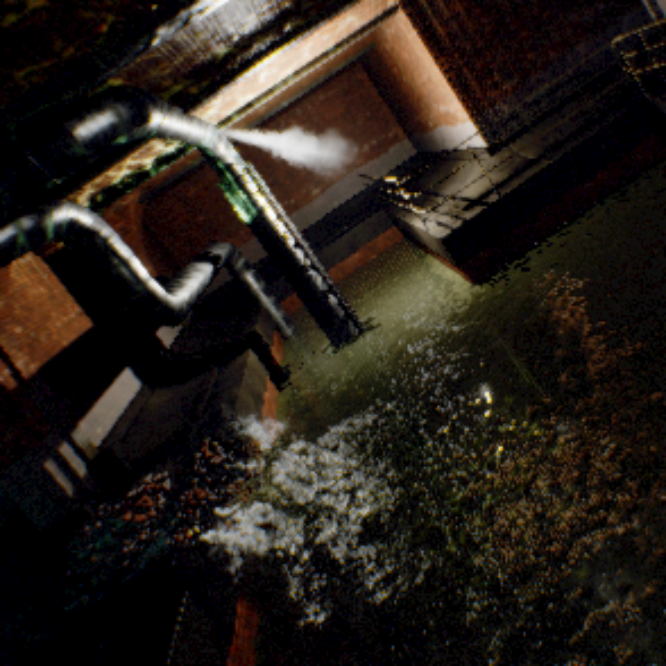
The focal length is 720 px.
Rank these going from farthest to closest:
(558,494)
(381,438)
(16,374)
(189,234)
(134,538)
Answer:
(189,234)
(381,438)
(558,494)
(16,374)
(134,538)

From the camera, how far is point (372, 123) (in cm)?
2534

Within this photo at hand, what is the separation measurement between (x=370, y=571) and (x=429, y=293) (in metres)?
12.2

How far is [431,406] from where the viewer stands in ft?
69.3

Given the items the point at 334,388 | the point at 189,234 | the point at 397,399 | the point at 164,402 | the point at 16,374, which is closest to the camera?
the point at 16,374

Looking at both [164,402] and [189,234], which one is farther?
[189,234]

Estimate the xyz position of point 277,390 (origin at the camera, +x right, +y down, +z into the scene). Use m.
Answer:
(-1.15, 1.21, 16.55)

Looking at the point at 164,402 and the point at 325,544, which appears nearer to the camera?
the point at 325,544

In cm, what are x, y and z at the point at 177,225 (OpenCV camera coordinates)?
(-535, -389, 2591)

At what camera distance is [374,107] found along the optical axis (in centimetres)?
2521

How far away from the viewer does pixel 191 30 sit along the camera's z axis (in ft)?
28.4

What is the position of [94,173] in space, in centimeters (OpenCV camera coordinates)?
(-351, -242, 1101)

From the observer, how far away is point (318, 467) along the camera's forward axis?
51.2 ft

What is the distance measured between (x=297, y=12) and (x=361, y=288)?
14682 millimetres

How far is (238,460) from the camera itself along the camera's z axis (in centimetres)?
1099

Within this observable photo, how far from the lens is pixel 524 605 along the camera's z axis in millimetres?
11985

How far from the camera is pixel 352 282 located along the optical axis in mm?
24359

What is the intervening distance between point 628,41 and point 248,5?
10476 mm

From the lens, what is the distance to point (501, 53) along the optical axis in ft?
50.7

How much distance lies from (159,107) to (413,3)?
28.1 ft

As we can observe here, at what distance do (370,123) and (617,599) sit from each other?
18526 mm

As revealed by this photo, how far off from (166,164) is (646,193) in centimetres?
1019

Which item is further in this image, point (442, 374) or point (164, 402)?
point (442, 374)
